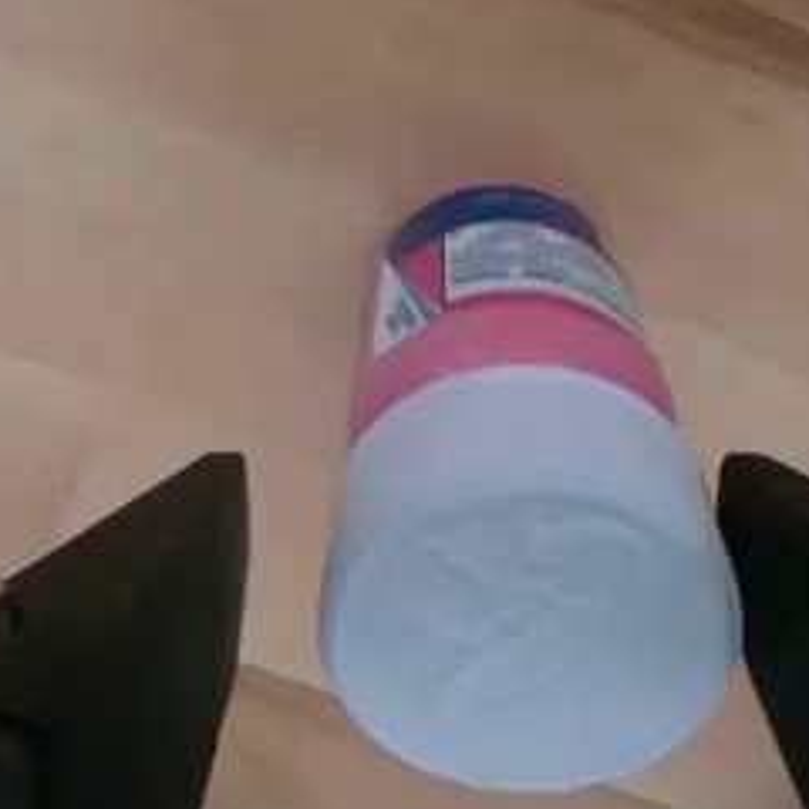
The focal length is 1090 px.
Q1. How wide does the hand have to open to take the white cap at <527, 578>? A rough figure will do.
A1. Approximately 0.03 metres

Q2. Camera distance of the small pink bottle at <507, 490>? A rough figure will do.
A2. Approximately 0.09 metres

